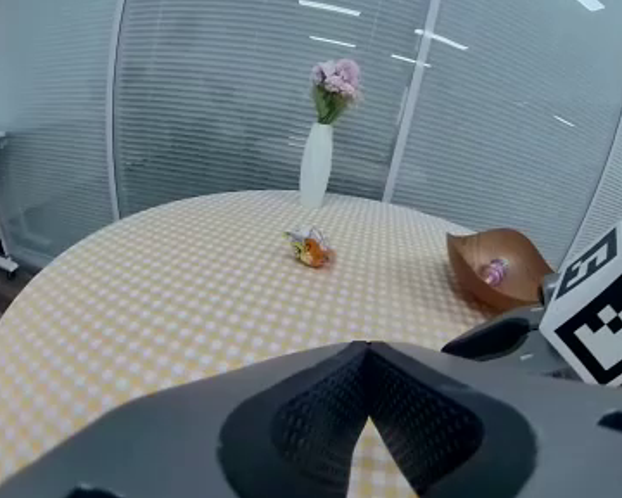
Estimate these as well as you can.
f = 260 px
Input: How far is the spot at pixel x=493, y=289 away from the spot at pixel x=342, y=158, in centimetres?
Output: 69.1 cm
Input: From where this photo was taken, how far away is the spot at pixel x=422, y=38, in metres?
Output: 0.630 m
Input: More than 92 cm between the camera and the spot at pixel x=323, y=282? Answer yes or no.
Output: No
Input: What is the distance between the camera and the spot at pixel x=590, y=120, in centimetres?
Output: 63.9 cm
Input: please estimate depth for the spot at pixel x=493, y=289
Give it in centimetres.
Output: 30.1 cm
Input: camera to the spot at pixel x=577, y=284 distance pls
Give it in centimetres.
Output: 10.7 cm
